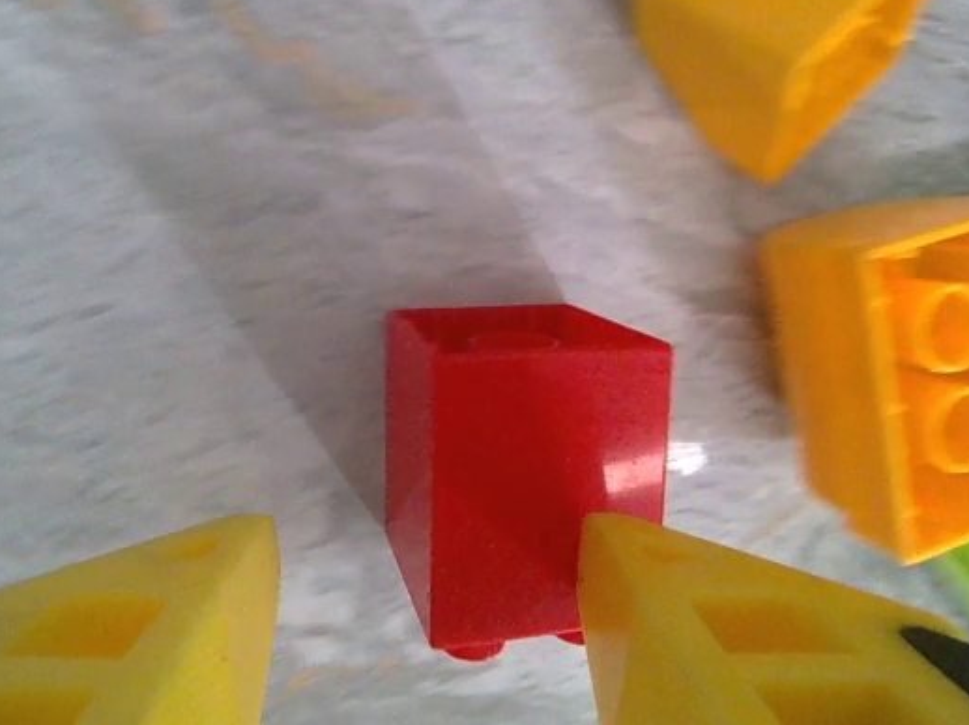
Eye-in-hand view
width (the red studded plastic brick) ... 1.6 in
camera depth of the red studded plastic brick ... 3.6 in
